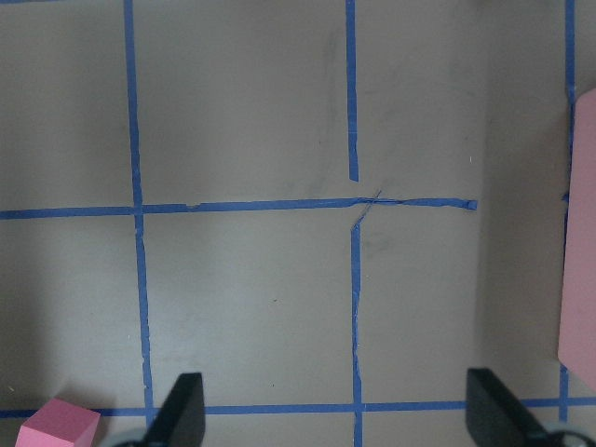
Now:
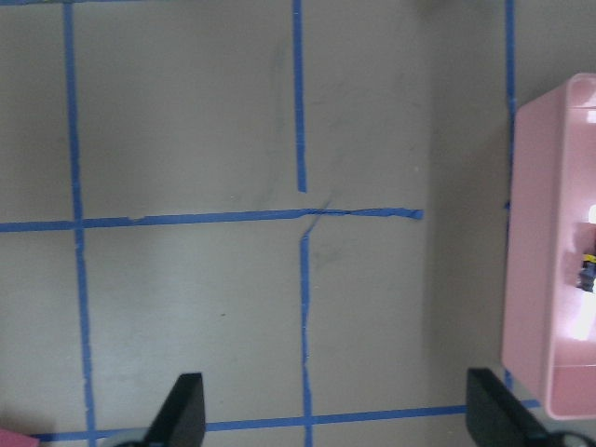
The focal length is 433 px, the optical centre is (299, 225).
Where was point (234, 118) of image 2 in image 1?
[288, 108]
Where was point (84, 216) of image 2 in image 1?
[144, 202]
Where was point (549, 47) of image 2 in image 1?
out of view
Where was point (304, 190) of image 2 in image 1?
[356, 179]
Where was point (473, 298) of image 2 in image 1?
[527, 290]
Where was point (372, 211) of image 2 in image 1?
[424, 201]
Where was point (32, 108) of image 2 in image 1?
[97, 99]
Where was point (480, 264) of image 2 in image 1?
[535, 255]
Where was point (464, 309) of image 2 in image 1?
[517, 301]
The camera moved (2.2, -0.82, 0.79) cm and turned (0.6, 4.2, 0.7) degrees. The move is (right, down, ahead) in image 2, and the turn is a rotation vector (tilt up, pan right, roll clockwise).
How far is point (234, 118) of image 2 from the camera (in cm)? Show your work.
In image 1: (288, 108)
Lens distortion: small
Without the rotation = (288, 108) rotated by (-0.6, -4.2, -0.7) degrees = (255, 113)
Disparity in x = 255 - 234 = 21 px
Pixels from centre = 255 - 299 = -44 px
Depth = (focal length · move right - pixels from centre · move ahead) / disparity = (433 · 2.2 - (-44) · 0.79) / 21 = (952.6 - (-34.76)) / 21 = 987.36 / 21 = 47.0 cm
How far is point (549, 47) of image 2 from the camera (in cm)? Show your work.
In image 1: out of view, so can't triangulate
Depth ≈ 47.7 cm
